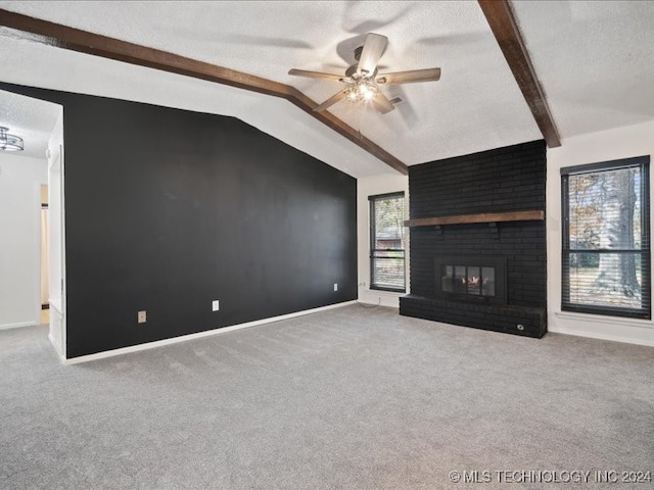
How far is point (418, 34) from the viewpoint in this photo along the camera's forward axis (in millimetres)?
2604

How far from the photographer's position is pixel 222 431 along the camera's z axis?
2037 millimetres

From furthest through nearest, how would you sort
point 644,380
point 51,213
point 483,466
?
point 51,213, point 644,380, point 483,466

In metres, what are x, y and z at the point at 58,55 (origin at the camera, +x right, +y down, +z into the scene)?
(-2.19, -1.55, 2.64)

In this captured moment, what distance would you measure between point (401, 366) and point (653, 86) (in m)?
3.47

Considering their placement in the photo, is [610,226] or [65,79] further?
[610,226]

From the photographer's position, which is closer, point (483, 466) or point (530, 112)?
point (483, 466)

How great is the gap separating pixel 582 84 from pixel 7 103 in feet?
17.9

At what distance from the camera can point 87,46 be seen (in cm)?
242

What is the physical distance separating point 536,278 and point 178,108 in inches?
193

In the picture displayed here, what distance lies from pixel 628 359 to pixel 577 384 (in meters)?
1.03

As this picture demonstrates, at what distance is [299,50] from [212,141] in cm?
185

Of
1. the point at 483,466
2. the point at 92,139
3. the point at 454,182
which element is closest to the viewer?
the point at 483,466

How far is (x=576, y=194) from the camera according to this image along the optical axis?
401 cm

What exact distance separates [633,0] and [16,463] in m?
4.69

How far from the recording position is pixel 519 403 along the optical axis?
2326 mm

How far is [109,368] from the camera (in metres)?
3.06

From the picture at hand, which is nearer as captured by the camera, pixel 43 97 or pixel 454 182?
pixel 43 97

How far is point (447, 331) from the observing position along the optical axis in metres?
4.22

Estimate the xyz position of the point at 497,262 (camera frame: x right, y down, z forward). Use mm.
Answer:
(2331, 245, 4441)

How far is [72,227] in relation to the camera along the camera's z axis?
3172 mm

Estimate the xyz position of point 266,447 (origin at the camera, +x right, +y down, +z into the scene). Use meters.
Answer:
(-0.35, 1.17, 1.87)

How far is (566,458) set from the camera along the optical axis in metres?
1.75
